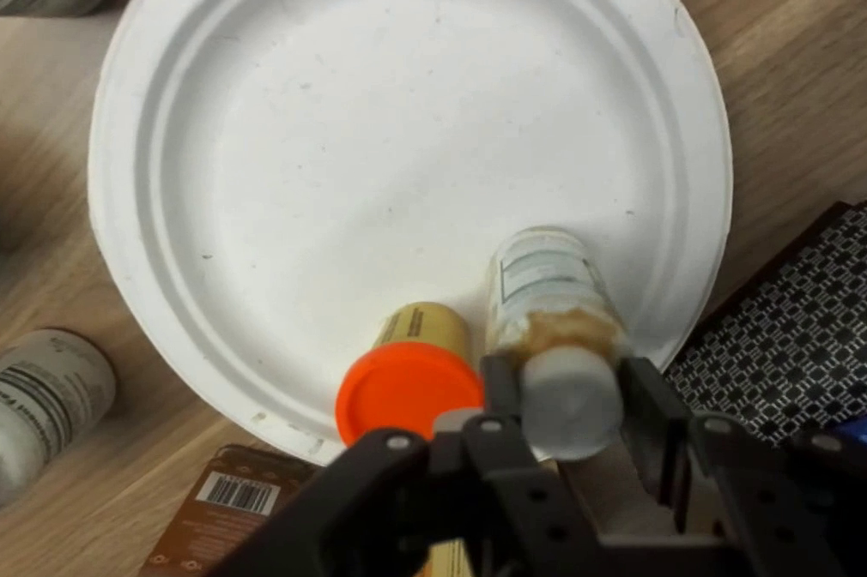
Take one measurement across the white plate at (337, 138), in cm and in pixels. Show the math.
Physical size ≈ 22.0 cm
Edge pixels: (95, 231), (726, 231)
Apparent size = 726 - 95 = 631 px
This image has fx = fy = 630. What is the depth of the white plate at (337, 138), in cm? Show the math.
Depth = focal length × physical size / apparent size = 630 × 22.0 / 631 = 22.0 cm
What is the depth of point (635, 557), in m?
0.092
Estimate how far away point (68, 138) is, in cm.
23.1
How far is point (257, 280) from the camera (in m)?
0.244
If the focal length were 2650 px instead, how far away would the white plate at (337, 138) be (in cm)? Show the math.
Depth = focal length × physical size / apparent size = 2650 × 22.0 / 631 = 92.4 cm
